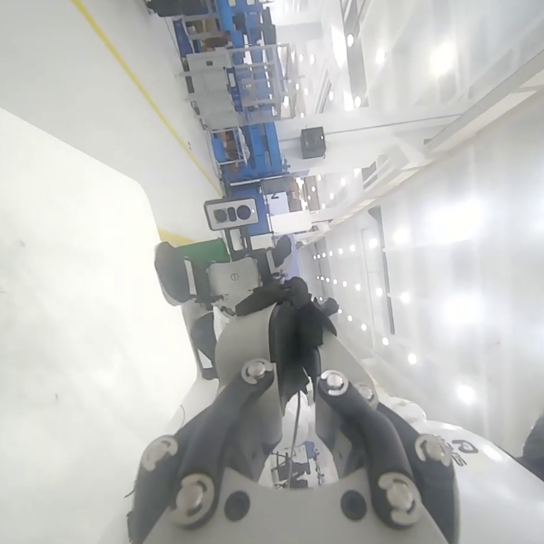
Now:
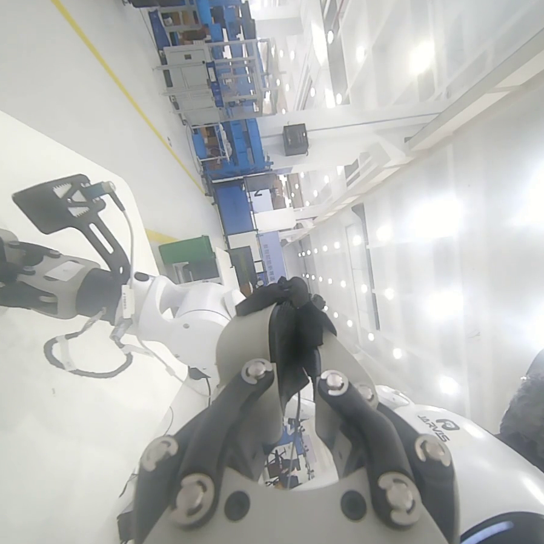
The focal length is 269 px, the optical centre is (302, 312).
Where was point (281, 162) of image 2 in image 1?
[299, 165]
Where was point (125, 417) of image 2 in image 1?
[129, 423]
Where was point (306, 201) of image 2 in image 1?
[322, 204]
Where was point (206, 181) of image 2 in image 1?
[224, 184]
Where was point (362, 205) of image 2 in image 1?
[379, 208]
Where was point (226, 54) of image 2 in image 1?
[247, 60]
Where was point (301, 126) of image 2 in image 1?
[319, 129]
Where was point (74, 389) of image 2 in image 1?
[78, 394]
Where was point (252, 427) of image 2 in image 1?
on the gripper
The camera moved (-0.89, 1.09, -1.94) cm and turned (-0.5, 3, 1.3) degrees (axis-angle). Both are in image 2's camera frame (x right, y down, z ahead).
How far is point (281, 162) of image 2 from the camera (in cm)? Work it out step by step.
Same point in image 1: (299, 165)
Lens distortion: small
Without the rotation = (299, 165) rotated by (0.5, -3, -1.3) degrees = (281, 162)
Disparity in x = 281 - 281 = 0 px, too small to triangulate
Depth ≈ 481.6 cm
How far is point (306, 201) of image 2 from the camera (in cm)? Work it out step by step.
Same point in image 1: (322, 204)
Lens distortion: small
Without the rotation = (322, 204) rotated by (0.5, -3, -1.3) degrees = (305, 201)
Disparity in x = 305 - 306 = -1 px, too small to triangulate
Depth ≈ 683.3 cm
